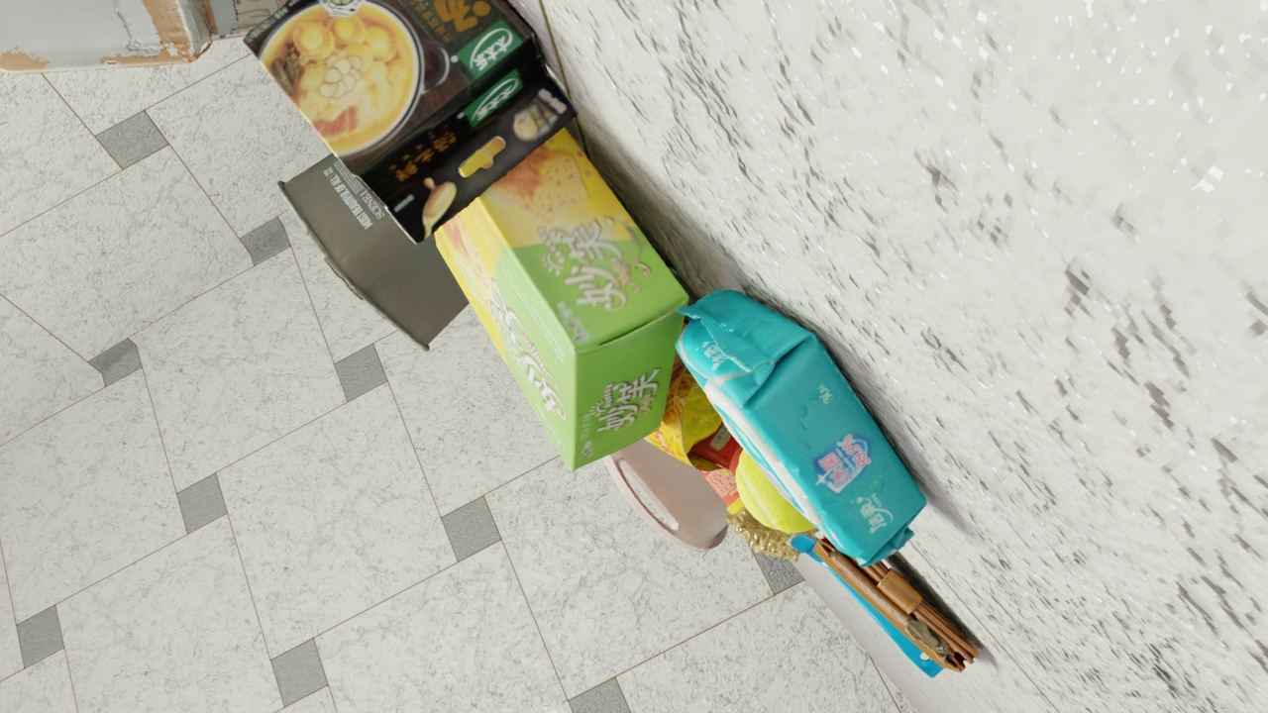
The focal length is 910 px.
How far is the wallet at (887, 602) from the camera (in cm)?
67.7
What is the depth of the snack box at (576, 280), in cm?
55.1
